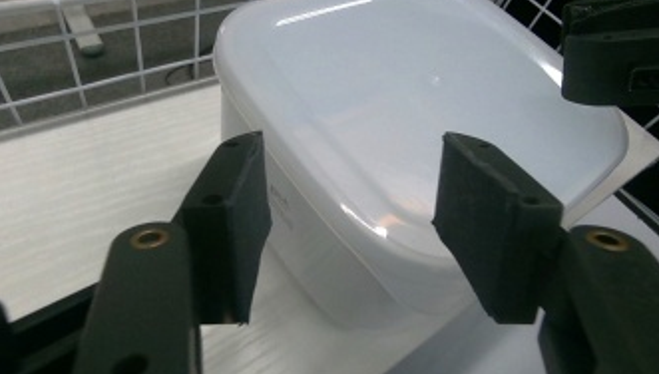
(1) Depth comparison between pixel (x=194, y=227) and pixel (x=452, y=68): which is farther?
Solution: Pixel (x=452, y=68)
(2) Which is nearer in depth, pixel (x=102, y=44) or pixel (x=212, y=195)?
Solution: Pixel (x=212, y=195)
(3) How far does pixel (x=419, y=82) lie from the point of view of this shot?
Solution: 14.4 cm
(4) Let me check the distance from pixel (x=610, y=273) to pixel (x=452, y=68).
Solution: 10.6 cm
